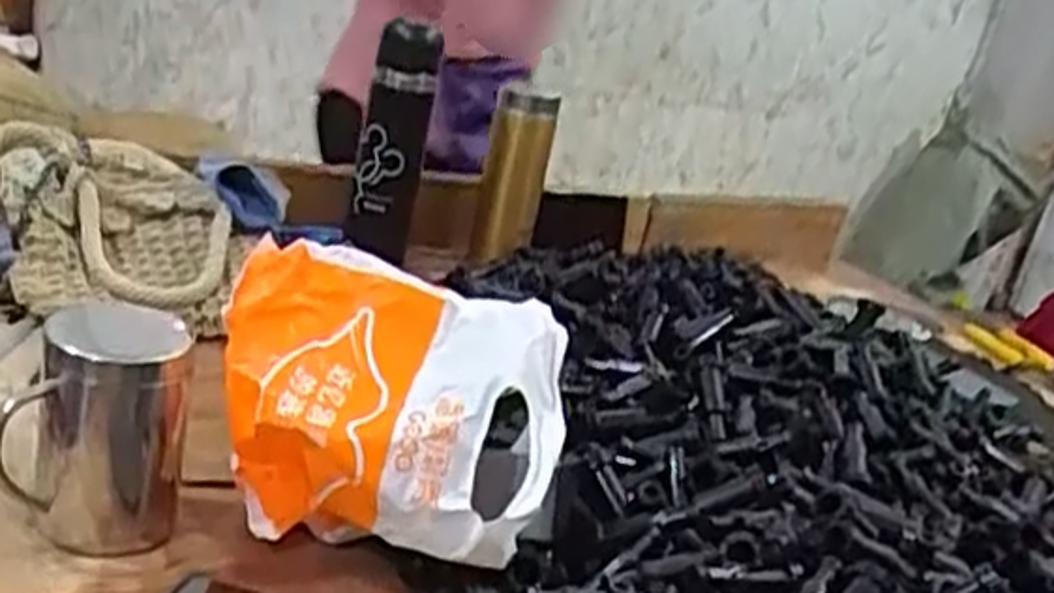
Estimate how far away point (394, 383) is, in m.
0.620
